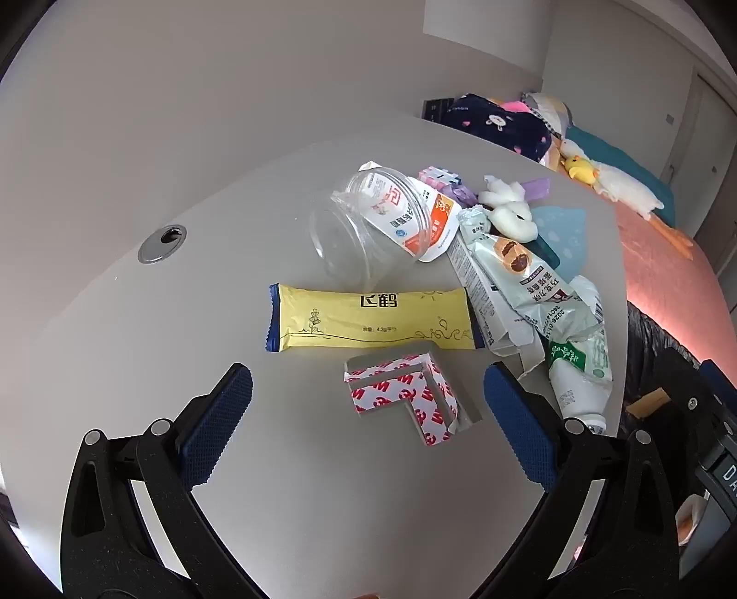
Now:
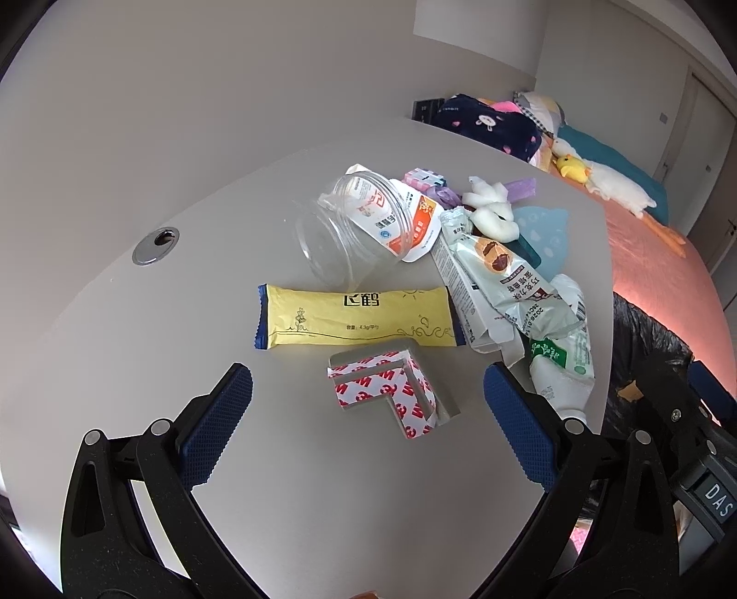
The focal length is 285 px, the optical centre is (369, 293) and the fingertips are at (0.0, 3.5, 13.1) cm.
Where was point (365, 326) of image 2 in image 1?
[382, 328]
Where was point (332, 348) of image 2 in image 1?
[349, 350]
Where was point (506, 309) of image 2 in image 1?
[527, 311]
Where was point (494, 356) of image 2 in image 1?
[512, 359]
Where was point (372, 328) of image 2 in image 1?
[389, 330]
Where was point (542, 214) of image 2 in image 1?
[560, 215]
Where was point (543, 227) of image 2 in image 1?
[562, 227]
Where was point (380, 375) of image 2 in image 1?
[399, 380]
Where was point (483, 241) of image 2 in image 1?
[502, 240]
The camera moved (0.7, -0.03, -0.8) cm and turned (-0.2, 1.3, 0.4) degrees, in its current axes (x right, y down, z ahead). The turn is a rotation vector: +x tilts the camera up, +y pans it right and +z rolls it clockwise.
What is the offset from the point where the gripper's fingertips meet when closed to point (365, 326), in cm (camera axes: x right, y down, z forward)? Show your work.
Match in image 1: (382, 328)
Lens distortion: small
Without the rotation = (382, 328) rotated by (0.2, -1.3, -0.4) degrees = (376, 327)
Parallax in x = 376 - 365 = 11 px
Pixels from centre = 376 - 369 = 7 px
Depth = (focal length × move right - pixels from centre × move ahead) / parallax = (285 × 0.7 - 7 × (-0.8)) / 11 = (199.5 - (-5.6)) / 11 = 205.1 / 11 = 18.6 cm
Right of the camera = (x - centre x) × depth / focal length = (365 - 369) × 18.6 / 285 = -0.3 cm
Down from the camera = (y - centre y) × depth / focal length = (326 - 293) × 18.6 / 285 = 2.2 cm
Offset = (right, down, depth) - fingertips = (-0.3, 2.2, 18.6) - (0.0, 3.5, 13.1) = (-0.3, -1.3, 5.5) cm
Would the fingertips close on that exact spot? no
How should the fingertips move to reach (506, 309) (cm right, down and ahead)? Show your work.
Match in image 1: (527, 311)
Lens distortion: too large to triangulate
Estimated depth ≈ 18.1 cm
Right of the camera ≈ 9.5 cm
Down from the camera ≈ 1.1 cm
Offset = (right, down, depth) - fingertips = (9.5, 1.1, 18.1) - (0.0, 3.5, 13.1) = (9.5, -2.4, 5.0) cm
Would the fingertips close on that exact spot? no
